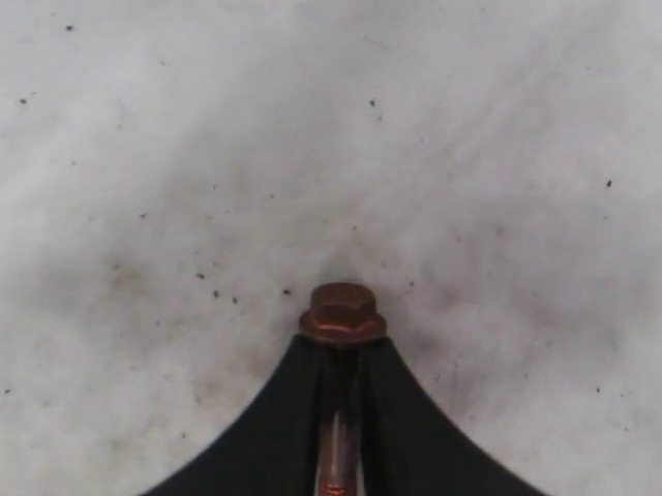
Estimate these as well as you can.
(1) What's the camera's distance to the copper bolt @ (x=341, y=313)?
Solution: 11.5 centimeters
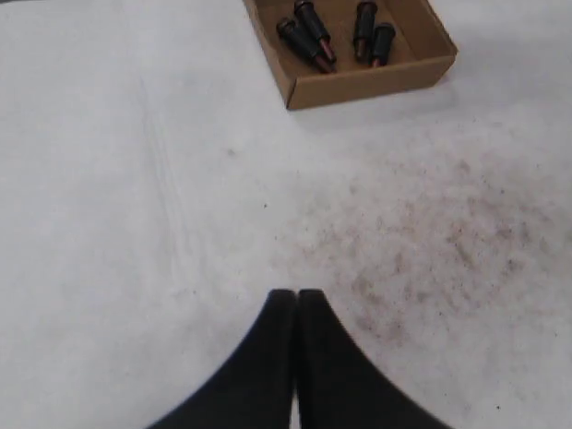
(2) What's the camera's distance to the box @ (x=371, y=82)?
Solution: 38.7 centimeters
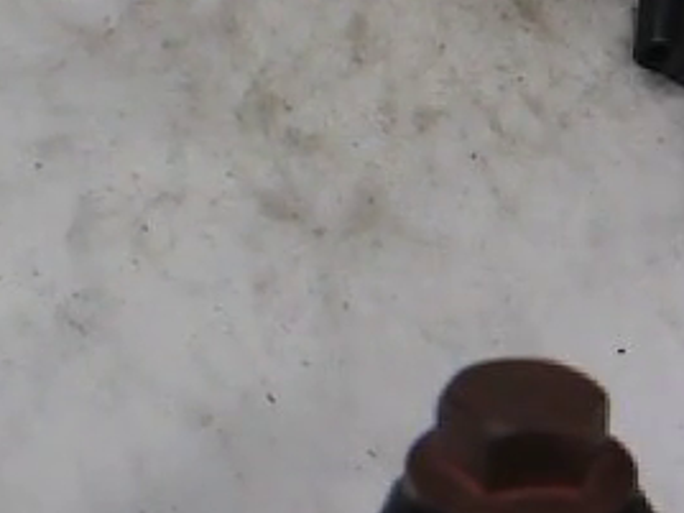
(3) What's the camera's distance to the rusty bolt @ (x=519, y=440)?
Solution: 10.0 centimeters
